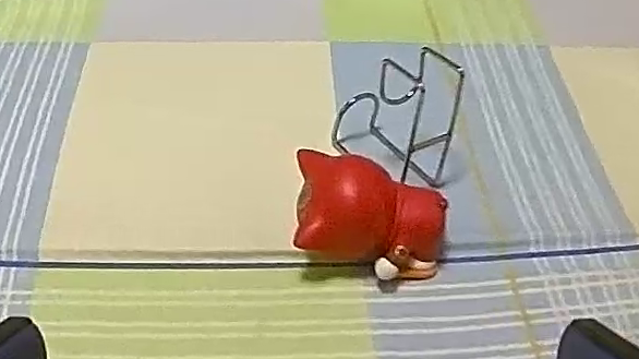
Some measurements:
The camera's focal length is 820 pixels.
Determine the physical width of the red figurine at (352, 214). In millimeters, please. Roughly 42 mm.
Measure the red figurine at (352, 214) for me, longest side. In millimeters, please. Roughly 66 mm.
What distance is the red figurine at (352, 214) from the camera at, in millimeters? Roughly 344 mm.
